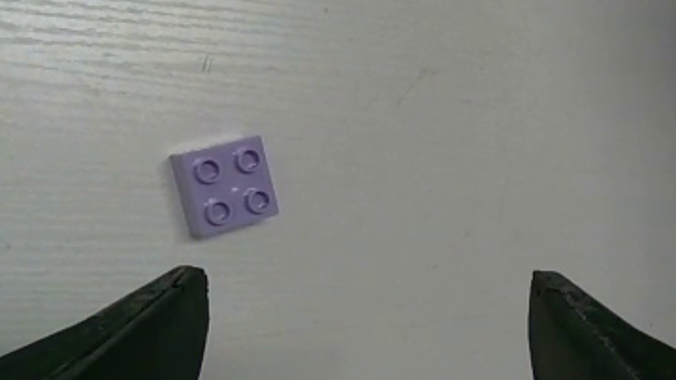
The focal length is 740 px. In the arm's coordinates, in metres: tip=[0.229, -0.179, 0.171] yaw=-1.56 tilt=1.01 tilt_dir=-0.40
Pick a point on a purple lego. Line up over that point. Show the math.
Purple lego: pixel (226, 190)
Spot straight below the gripper: (162, 247)
Offset right in the image ~ 0.019 m
Offset up in the image ~ 0.022 m
Image right, in the arm's axes = (cos(yaw), sin(yaw)) = (cos(-1.56), sin(-1.56)) = (0.011, -1.000)
Image up, in the arm's axes = (-sin(yaw), cos(yaw)) = (1.000, 0.011)
Move = offset right * image right + offset up * image up = 0.019 * (0.011, -1.000) + 0.022 * (1.000, 0.011) = (0.022, -0.019) m
Goal = tip + move = (0.229, -0.179) + (0.022, -0.019) = (0.251, -0.198) m
Length of the move = sqrt(0.022**2 + (-0.019)**2) = 0.029 m
Lined up already (within 0.02 m)? 0.029 >= 0.02, so no
